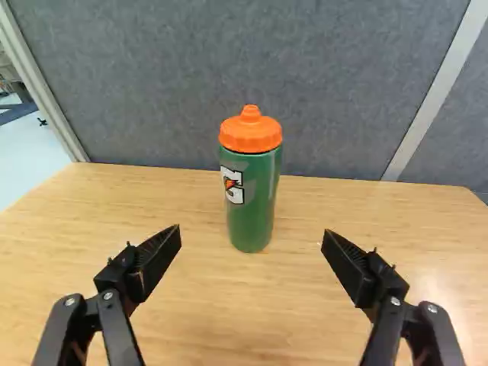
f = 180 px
Input: I'm wondering how far the wooden table at pixel (252, 313) is from the green bottle at pixel (252, 199). Measure in inches. Round it. Use a full sentence.
Output: Going straight from the green bottle at pixel (252, 199) to the wooden table at pixel (252, 313) covers 6 inches.
Input: Does the green bottle at pixel (252, 199) measure less than 2 inches from side to side?
Output: No
Input: How much distance separates the camera from the wooden table at pixel (252, 313)? Measure in inches. Round it. Use a full sentence.
Output: The wooden table at pixel (252, 313) is at a depth of 9 inches.
